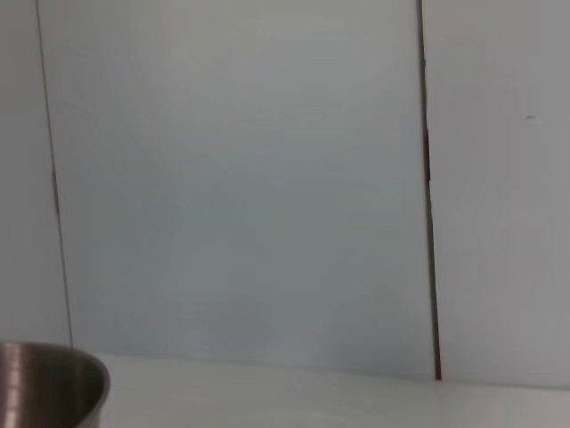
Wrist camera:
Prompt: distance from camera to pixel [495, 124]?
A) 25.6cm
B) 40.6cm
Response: B

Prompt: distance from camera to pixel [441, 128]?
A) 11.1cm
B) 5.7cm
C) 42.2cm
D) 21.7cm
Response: C

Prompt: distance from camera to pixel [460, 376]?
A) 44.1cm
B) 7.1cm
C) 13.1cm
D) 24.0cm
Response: A

